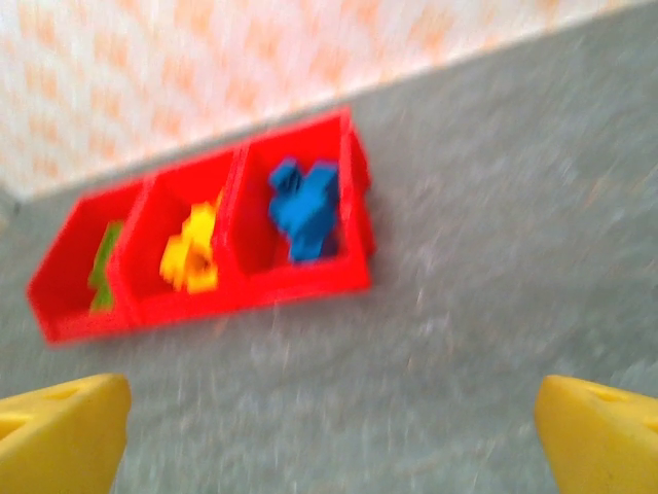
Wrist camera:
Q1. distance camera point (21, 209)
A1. 75.6 cm

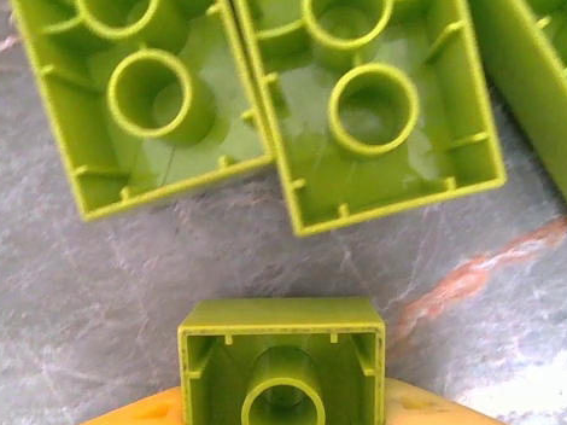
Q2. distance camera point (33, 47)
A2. 7.2 cm

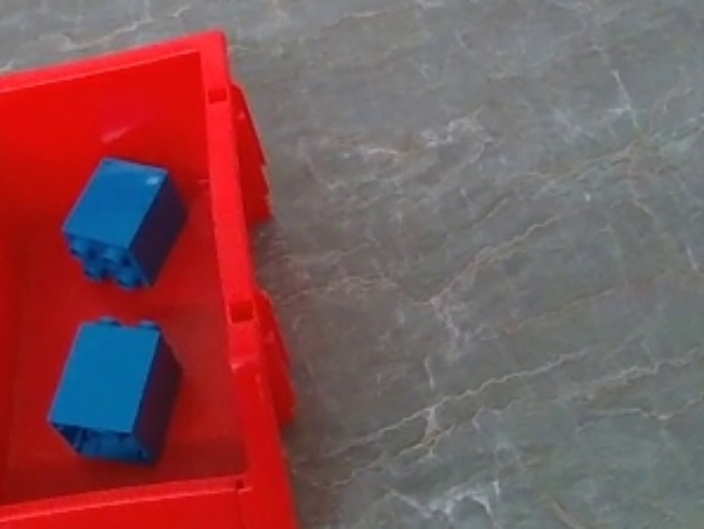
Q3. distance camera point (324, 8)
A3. 45.2 cm

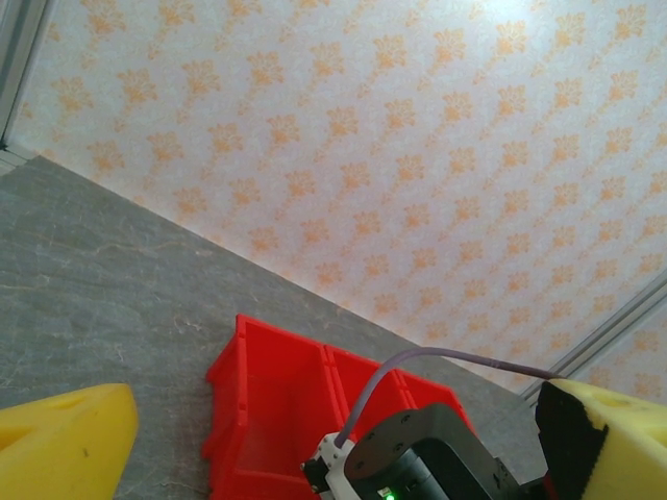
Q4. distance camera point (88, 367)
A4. 39.1 cm

